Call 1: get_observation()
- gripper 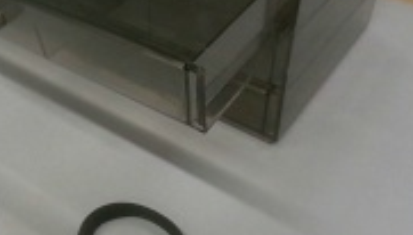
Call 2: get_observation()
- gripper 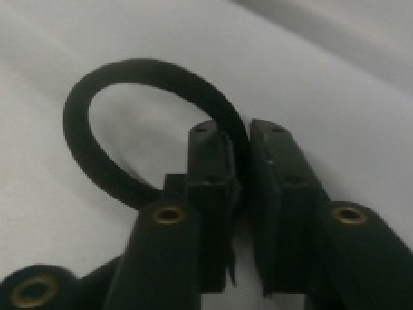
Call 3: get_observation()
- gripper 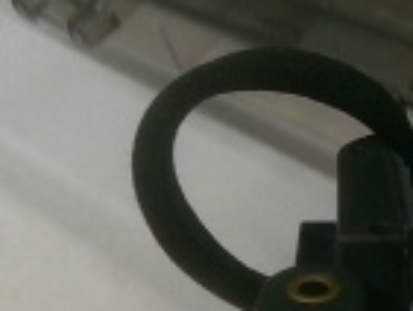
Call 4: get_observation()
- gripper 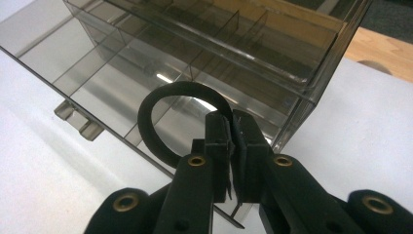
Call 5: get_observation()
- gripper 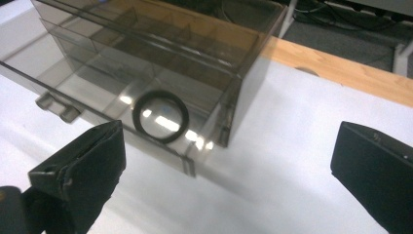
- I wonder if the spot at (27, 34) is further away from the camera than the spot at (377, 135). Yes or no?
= yes
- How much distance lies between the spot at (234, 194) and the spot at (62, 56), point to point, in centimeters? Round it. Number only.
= 25
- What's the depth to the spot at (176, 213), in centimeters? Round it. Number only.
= 20
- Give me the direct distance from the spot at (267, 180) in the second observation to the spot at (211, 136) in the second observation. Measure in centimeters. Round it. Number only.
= 2
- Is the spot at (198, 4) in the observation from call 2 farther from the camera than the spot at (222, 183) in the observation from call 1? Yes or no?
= no
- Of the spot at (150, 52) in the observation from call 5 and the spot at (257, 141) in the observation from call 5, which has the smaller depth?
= spot at (150, 52) in the observation from call 5
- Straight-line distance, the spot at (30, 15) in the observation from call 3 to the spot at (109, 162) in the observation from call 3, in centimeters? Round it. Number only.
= 8
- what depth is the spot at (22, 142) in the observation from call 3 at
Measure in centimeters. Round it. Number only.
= 29
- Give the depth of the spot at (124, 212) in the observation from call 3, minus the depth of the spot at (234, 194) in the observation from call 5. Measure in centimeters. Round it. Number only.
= 4
